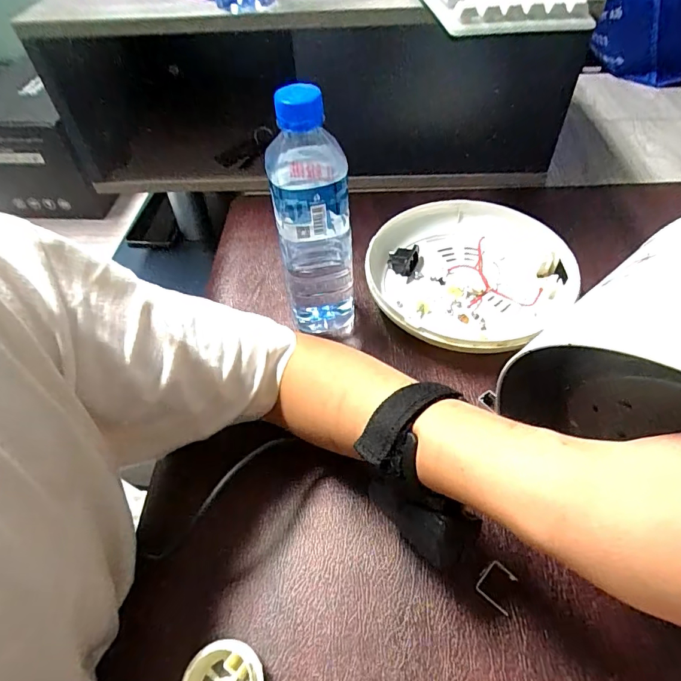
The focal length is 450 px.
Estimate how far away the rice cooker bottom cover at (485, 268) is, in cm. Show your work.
Endpoints: (365, 278), (581, 278)
Real size ~ 22.5 cm
Size in pixels = 581 - 365 = 216 px
Distance from the camera = focal length * real size / size in pixels = 450 * 22.5 / 216 = 46.9 cm
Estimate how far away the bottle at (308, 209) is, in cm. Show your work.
Endpoints: (291, 83), (338, 336)
Real size ~ 22.0 cm
Size in pixels = sqrt((338 - 291)**2 + (336 - 83)**2) = 257 px
Distance from the camera = focal length * real size / size in pixels = 450 * 22.0 / 257 = 38.5 cm
